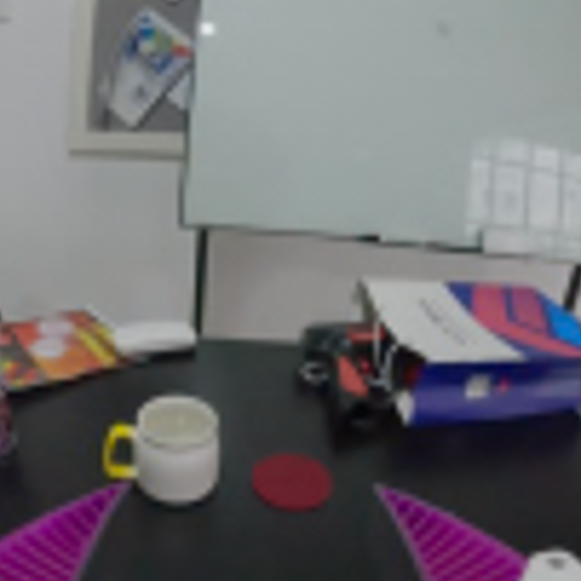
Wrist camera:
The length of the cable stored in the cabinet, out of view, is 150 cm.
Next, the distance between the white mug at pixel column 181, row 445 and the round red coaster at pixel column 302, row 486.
around 160 mm
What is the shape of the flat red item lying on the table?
Round, like a disc.
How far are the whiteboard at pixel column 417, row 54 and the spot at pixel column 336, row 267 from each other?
around 734 mm
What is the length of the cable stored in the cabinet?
The cable stored in the cabinet is 150 cm long.
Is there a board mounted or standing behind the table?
Yes, there is a large, pale board behind the table.
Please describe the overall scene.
The photo shows a dark tabletop holding a mug, a flat red disc, a colorful box and several other items. A large whiteboard stands behind the table, and part of a framed pinboard is visible on the pale wall. Two striped magenta gripper fingers extend into view from the bottom edge.
